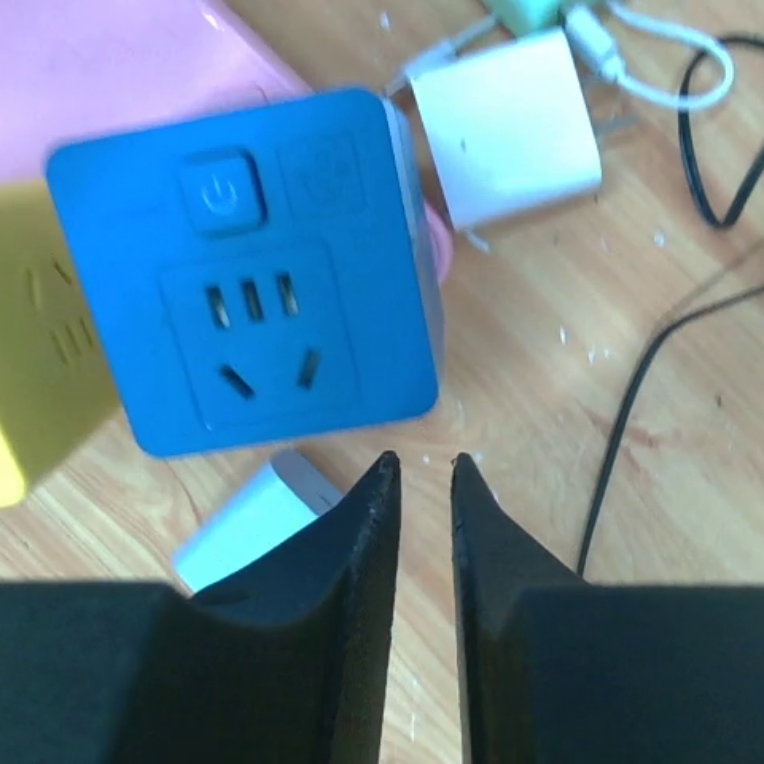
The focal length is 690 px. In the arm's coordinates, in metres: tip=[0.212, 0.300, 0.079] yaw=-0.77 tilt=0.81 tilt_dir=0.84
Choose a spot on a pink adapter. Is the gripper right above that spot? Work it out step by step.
Pink adapter: pixel (78, 67)
Spot straight below the gripper: (443, 430)
Gap right in the image ≈ -0.087 m
Gap up in the image ≈ 0.094 m
Image right, in the arm's axes = (cos(yaw), sin(yaw)) = (cos(-0.77), sin(-0.77)) = (0.718, -0.696)
Image up, in the arm's axes = (-sin(yaw), cos(yaw)) = (0.696, 0.718)
Move = gap right × image right + gap up × image up = -0.087 × (0.718, -0.696) + 0.094 × (0.696, 0.718) = (0.003, 0.128) m
Target = tip + move = (0.212, 0.300) + (0.003, 0.128) = (0.215, 0.428) m
Length of the move = √(0.003² + 0.128²) = 0.128 m
Lined up (within 0.02 m)? 0.128 ≥ 0.02, so no
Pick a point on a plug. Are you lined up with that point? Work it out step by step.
Plug: pixel (242, 214)
Spot straight below the gripper: (443, 430)
Gap right in the image ≈ -0.029 m
Gap up in the image ≈ 0.049 m
Image right, in the arm's axes = (cos(yaw), sin(yaw)) = (cos(-0.77), sin(-0.77)) = (0.718, -0.696)
Image up, in the arm's axes = (-sin(yaw), cos(yaw)) = (0.696, 0.718)
Move = gap right × image right + gap up × image up = -0.029 × (0.718, -0.696) + 0.049 × (0.696, 0.718) = (0.013, 0.055) m
Target = tip + move = (0.212, 0.300) + (0.013, 0.055) = (0.225, 0.355) m
Length of the move = √(0.013² + 0.055²) = 0.057 m
Lined up (within 0.02 m)? 0.057 ≥ 0.02, so no
